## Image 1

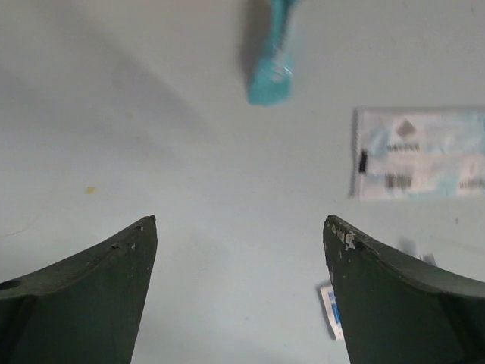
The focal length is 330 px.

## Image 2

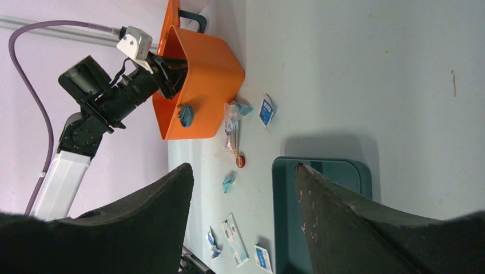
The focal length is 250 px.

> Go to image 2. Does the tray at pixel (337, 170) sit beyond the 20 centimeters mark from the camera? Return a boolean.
true
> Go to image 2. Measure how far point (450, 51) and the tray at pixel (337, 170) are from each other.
17.6 centimeters
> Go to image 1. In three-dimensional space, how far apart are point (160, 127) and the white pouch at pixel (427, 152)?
17.7 centimeters
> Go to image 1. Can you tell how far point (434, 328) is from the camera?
6.3 centimeters
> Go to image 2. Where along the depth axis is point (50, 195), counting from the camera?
43.1 centimeters
